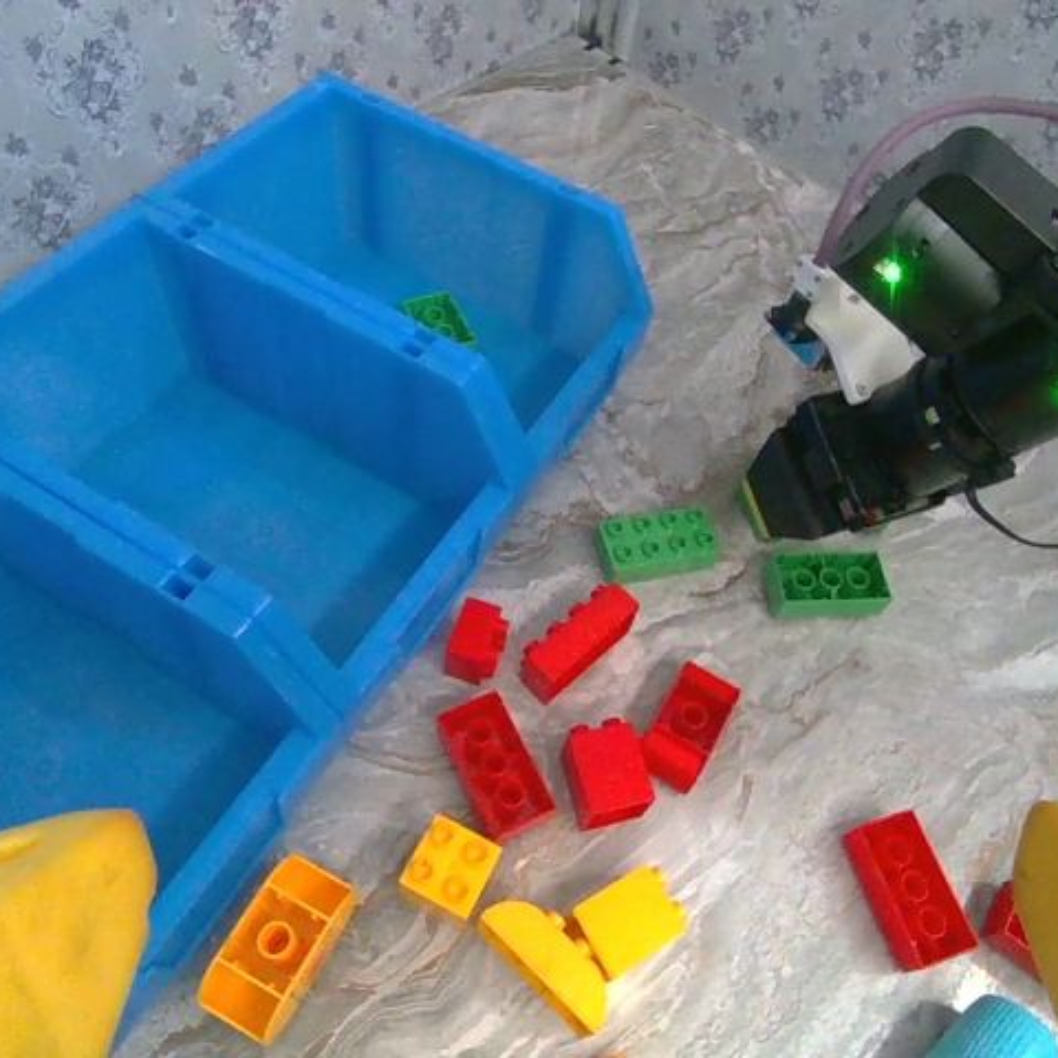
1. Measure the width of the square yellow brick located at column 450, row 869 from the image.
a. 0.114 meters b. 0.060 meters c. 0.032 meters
c.
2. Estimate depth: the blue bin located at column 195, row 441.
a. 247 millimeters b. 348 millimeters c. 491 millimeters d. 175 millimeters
c.
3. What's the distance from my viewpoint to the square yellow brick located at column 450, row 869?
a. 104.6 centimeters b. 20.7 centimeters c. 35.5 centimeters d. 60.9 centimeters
c.
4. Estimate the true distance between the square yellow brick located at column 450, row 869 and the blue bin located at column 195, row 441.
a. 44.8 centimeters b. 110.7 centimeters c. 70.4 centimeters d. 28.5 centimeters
d.
